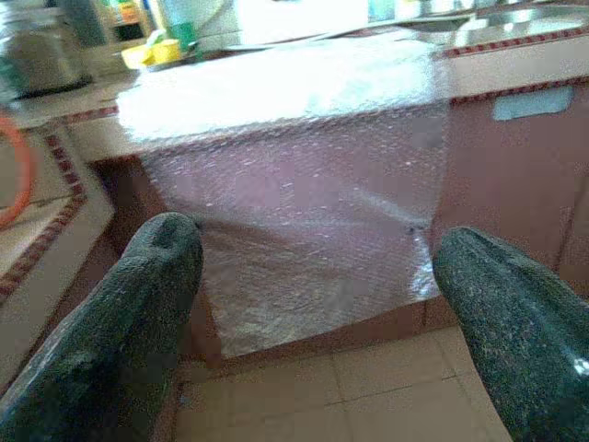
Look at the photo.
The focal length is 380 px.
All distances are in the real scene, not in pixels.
| line length point (513, 125) to point (173, 279) | 0.792m |
| closer to viewer point (487, 375) vs point (513, 125) | point (487, 375) |
| distance to point (178, 256) minus distance to point (549, 348) | 0.022m |
| nearer item, point (428, 127) vs point (493, 323) | point (493, 323) |
